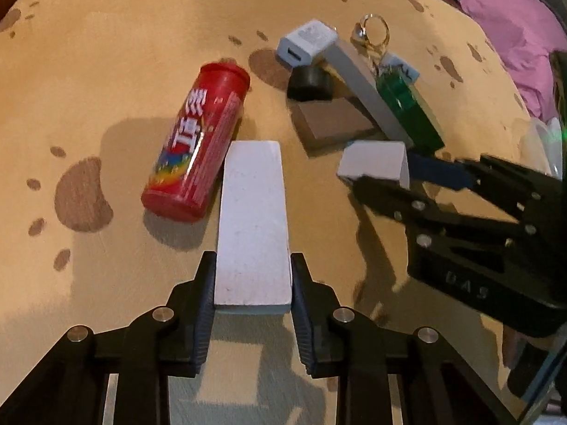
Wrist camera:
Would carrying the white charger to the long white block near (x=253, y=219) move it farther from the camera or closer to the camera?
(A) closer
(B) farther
A
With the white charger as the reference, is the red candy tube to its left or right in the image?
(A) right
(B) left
B
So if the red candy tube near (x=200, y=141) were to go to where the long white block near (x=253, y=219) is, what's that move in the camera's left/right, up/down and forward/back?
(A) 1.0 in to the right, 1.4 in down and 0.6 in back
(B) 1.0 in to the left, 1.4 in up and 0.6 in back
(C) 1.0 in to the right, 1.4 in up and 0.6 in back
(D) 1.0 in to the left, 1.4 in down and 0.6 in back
A
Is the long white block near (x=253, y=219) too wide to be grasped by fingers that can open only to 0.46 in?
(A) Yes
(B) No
A
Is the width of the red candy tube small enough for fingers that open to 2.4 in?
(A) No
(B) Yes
B
